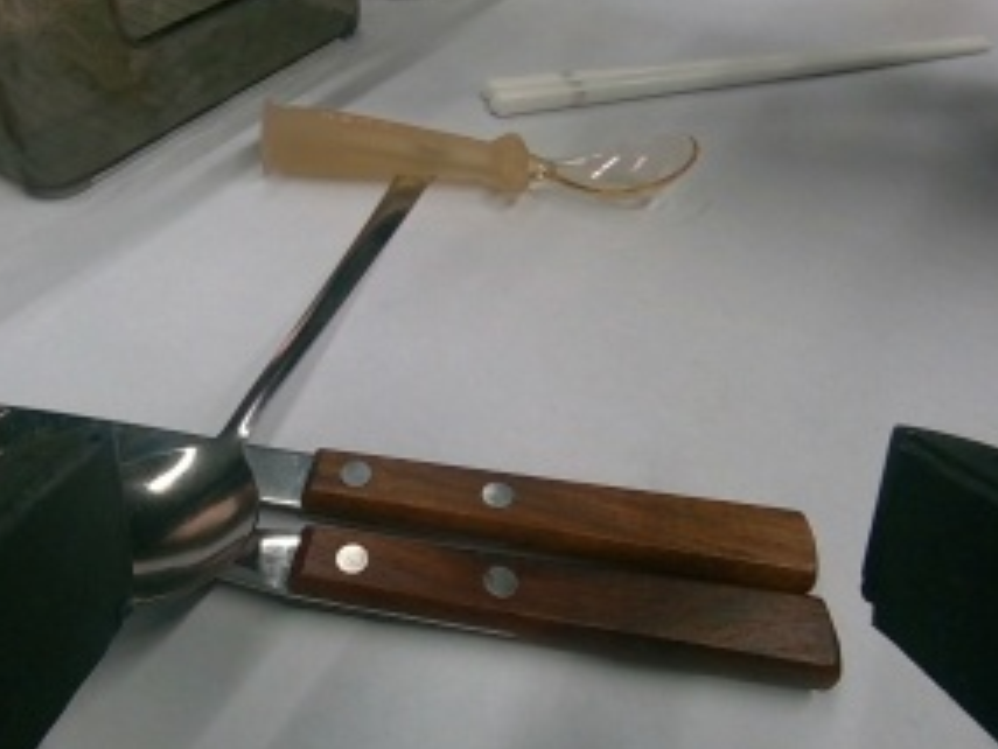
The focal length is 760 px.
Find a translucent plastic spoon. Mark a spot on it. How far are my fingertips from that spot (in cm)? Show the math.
Where the fingertips would meet: at (491, 450), depth ≈ 11.4 cm
Translucent plastic spoon: at (320, 145), depth ≈ 22.2 cm
Forward = object depth − fingertip depth = 22.2 − 11.4 = 10.8 cm
Right of the fingertips ≈ -4.1 cm
Down from the fingertips ≈ -8.2 cm
Straight-line distance = √(forward² + right² + down²) = √(10.8² + (-4.1)² + (-8.2)²) = 14.2 cm
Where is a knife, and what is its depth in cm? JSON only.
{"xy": [656, 530], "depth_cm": 14.2}
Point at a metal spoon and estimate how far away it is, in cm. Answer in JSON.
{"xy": [194, 484], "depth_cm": 13.0}
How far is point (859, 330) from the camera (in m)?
0.206
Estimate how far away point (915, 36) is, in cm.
34.2
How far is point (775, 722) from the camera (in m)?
0.133
